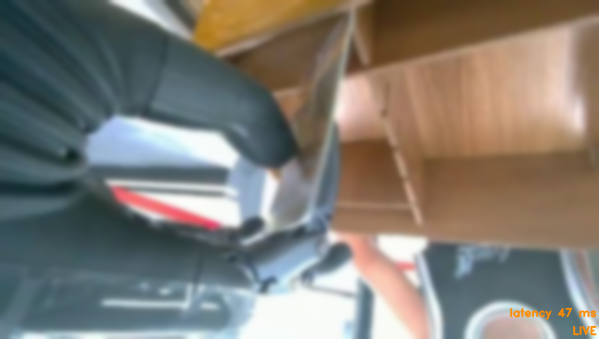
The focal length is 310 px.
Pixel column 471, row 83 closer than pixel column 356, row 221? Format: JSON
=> {"value": true}
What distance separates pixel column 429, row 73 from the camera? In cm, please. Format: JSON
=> {"value_cm": 18.0}
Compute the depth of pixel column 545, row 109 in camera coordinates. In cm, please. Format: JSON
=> {"value_cm": 17.9}
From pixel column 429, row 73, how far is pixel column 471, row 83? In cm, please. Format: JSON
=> {"value_cm": 2.5}
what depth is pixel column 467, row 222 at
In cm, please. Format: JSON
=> {"value_cm": 20.8}
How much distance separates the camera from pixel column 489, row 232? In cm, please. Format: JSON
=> {"value_cm": 20.0}
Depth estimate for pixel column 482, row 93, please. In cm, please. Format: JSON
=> {"value_cm": 18.2}
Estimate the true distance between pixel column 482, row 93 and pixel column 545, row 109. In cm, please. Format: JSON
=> {"value_cm": 3.8}
